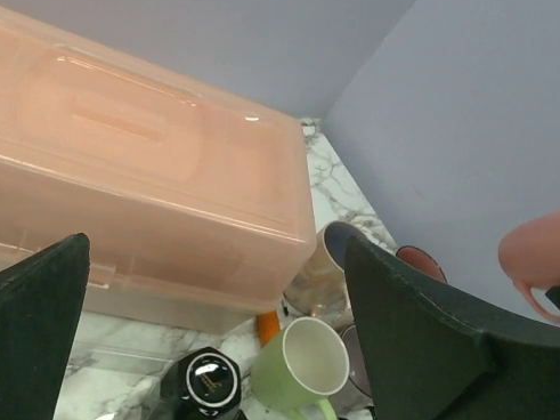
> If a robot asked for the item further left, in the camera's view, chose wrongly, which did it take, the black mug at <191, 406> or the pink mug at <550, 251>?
The pink mug
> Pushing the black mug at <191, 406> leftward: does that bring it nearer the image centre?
No
